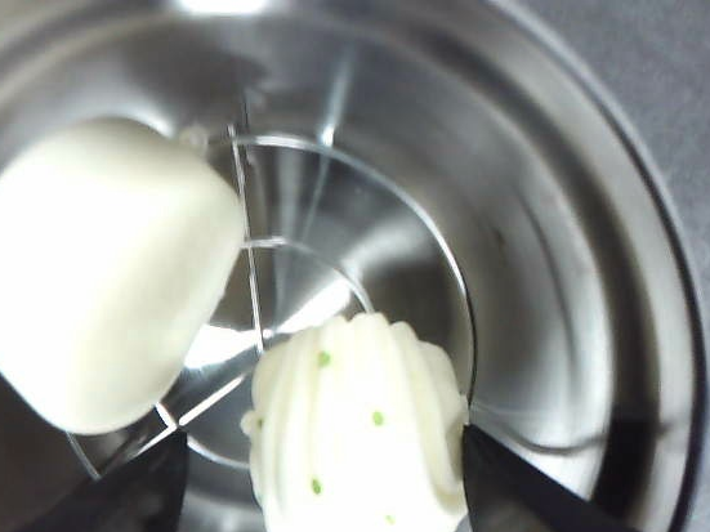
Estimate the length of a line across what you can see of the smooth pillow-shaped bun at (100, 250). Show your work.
Real size ≈ 6.1 cm
Edge pixels: (19, 395), (164, 136)
Size in pixels = sqrt((164 - 19)^2 + (395 - 136)^2) = 297 px
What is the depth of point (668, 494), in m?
0.14
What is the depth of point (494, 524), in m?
0.10
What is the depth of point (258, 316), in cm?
20.3
